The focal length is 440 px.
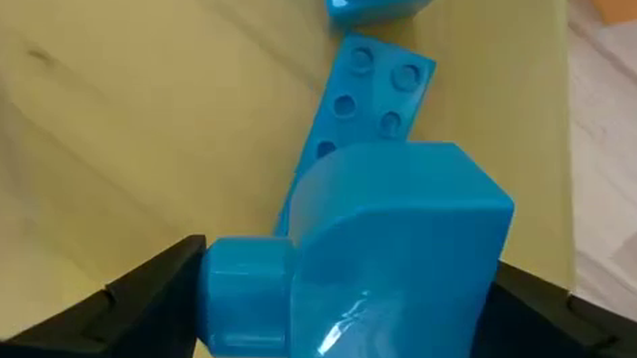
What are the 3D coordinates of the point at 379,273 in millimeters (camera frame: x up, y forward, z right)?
(-17, 79, 11)

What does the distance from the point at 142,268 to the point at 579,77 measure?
0.516ft

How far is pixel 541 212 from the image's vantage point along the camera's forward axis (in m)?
0.170

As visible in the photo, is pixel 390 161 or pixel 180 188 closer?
pixel 390 161

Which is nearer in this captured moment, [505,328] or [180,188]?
[505,328]

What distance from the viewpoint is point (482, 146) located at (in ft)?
0.545

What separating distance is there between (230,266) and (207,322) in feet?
0.041

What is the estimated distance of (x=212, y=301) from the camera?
87 mm

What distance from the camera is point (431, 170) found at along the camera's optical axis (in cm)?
8.7

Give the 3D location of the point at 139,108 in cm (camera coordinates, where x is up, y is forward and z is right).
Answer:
(2.7, 16.7, -7.0)

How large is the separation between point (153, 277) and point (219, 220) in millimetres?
96

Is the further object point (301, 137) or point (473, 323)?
point (301, 137)

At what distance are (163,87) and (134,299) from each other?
0.114m

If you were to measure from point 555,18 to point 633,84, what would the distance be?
36 mm

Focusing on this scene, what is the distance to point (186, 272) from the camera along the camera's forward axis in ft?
0.280

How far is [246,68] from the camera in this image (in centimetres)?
16.3

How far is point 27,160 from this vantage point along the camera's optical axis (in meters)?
0.171

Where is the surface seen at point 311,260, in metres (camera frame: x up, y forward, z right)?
(-0.014, 0.079, -0.001)

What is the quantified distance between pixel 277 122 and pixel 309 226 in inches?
3.63

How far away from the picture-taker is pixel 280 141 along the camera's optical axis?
0.167 metres

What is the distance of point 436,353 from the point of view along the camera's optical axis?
8.6cm
